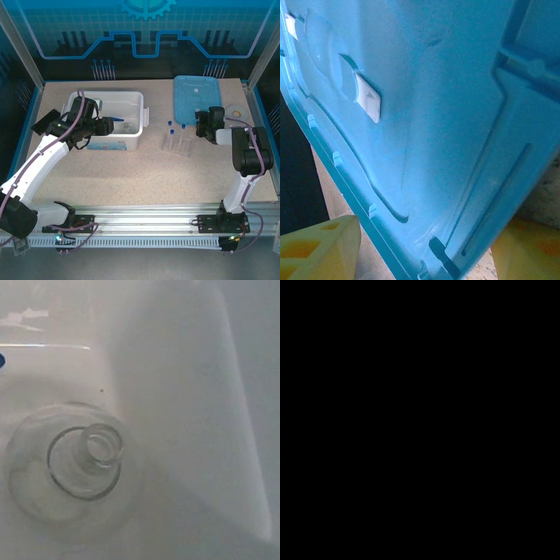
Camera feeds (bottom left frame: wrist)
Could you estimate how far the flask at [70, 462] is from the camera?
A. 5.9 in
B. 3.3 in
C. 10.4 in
C. 10.4 in
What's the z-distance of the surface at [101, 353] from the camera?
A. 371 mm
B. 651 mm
A. 371 mm
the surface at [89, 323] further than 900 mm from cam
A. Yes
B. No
B. No
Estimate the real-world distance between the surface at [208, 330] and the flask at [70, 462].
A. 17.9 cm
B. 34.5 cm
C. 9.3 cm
C. 9.3 cm
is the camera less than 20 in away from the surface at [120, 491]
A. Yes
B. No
A. Yes
